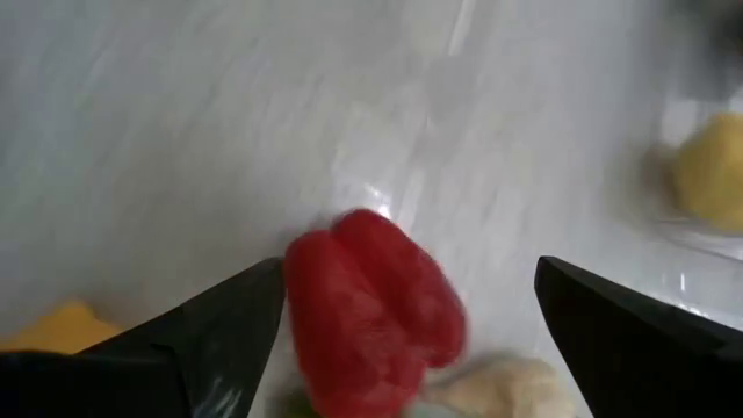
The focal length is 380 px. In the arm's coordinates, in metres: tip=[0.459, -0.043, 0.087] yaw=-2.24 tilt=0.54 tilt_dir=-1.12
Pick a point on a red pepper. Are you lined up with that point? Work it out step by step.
Red pepper: at (370, 308)
Going straight down, the gripper lands at: (381, 272)
Error right in the picture ≈ -0.006 m
Error up in the picture ≈ -0.012 m
Picture right, in the arm's axes = (cos(yaw), sin(yaw)) = (cos(-2.24), sin(-2.24)) = (-0.620, -0.784)
Picture up, in the arm's axes = (-sin(yaw), cos(yaw)) = (0.784, -0.620)
Move = error right × picture right + error up × picture up = -0.006 × (-0.620, -0.784) + (-0.012) × (0.784, -0.620) = (-0.006, 0.012) m
New position = tip + move = (0.459, -0.043) + (-0.006, 0.012) = (0.453, -0.031) m
Distance to move = √((-0.006)² + 0.012²) = 0.013 m
Lined up (within 0.02 m)? 0.013 < 0.02, so yes
